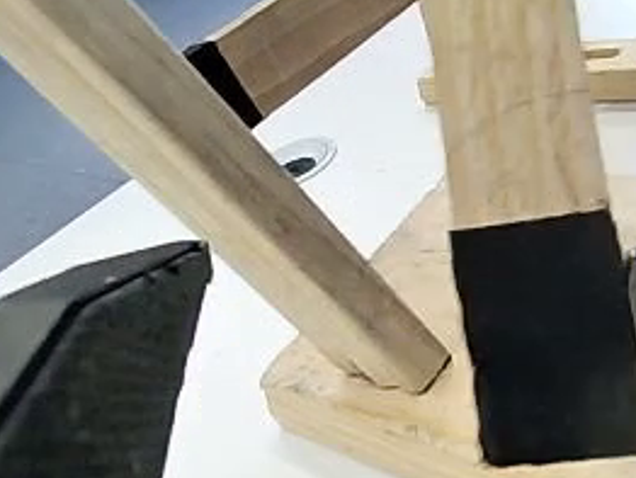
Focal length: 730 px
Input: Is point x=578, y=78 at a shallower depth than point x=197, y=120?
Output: yes
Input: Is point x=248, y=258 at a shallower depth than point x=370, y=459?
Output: yes
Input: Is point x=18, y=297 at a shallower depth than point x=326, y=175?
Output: yes
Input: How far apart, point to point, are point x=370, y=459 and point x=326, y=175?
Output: 8.7 inches
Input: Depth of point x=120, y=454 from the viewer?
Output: 3.1 inches
